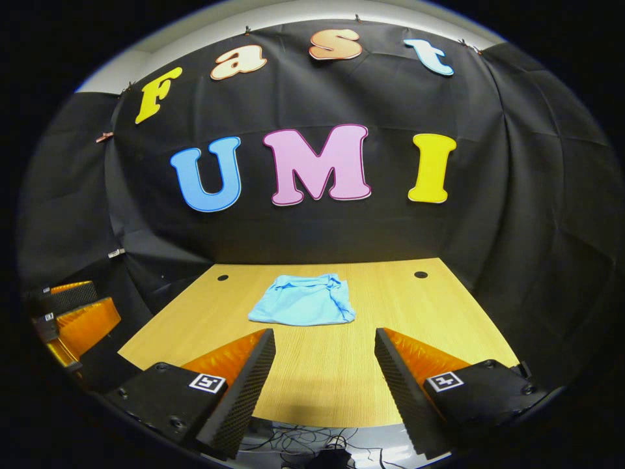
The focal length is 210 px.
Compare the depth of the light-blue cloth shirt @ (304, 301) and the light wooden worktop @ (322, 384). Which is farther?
the light-blue cloth shirt
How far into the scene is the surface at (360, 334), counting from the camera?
46.0 cm
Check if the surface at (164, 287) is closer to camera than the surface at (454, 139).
no
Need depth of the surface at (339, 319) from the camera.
52.1 cm
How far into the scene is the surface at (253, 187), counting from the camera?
72.9 cm
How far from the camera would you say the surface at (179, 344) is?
42.4 cm
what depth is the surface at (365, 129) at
60.7 cm
